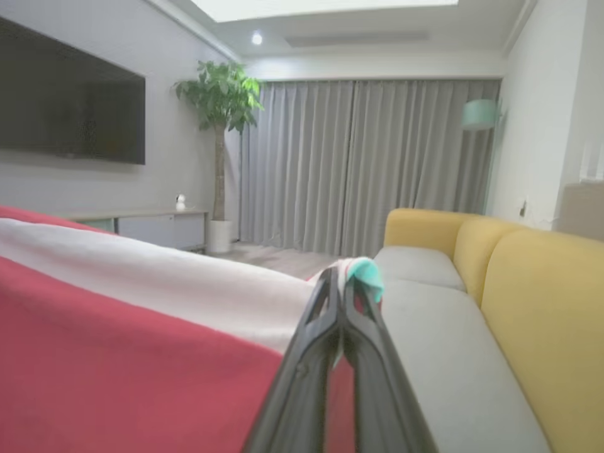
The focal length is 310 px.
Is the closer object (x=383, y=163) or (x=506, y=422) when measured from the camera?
(x=506, y=422)

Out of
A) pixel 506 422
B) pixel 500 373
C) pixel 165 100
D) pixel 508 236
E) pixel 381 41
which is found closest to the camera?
pixel 506 422

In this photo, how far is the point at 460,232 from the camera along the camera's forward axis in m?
2.356

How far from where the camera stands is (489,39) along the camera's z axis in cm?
295.7

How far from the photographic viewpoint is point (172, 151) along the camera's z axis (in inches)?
126.17

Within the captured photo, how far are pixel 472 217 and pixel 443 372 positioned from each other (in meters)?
2.169

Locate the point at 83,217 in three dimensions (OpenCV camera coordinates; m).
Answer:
(-1.354, -0.052, 2.078)

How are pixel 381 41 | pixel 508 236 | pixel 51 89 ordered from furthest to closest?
pixel 381 41 > pixel 51 89 > pixel 508 236

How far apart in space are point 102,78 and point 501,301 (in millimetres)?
2858

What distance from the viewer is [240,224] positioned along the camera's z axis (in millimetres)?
4397

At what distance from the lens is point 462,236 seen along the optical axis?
223.1cm

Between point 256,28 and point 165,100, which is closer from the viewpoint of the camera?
point 165,100

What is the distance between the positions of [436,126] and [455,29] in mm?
912

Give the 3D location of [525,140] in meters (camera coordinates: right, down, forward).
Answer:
(1.571, -0.615, 2.052)

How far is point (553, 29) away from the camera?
1720mm

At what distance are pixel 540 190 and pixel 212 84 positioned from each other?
9.650ft

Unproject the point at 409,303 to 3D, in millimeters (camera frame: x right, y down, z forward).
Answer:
(406, 292, 1119)

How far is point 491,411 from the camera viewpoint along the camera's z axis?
1.764 feet

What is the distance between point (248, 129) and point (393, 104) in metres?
1.867

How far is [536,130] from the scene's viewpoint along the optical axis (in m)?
1.841

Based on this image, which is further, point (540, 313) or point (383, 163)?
point (383, 163)

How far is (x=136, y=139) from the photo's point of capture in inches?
107.14

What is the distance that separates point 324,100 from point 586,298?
12.249 feet
